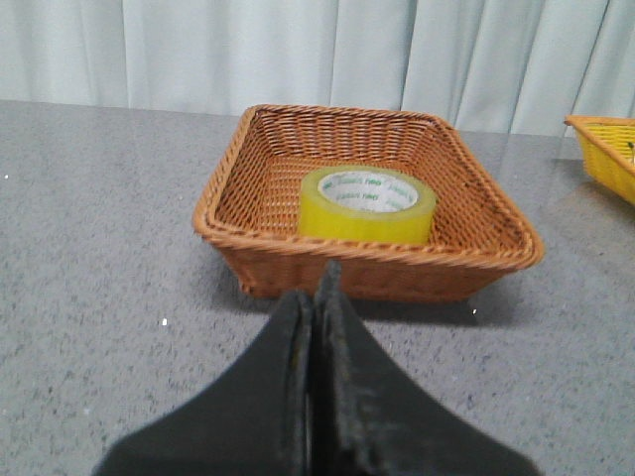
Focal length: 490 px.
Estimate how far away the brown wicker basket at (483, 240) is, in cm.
37.6
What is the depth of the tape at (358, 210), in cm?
37.7
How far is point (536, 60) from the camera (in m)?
0.76
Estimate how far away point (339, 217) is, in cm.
35.3
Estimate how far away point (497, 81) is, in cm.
77.9
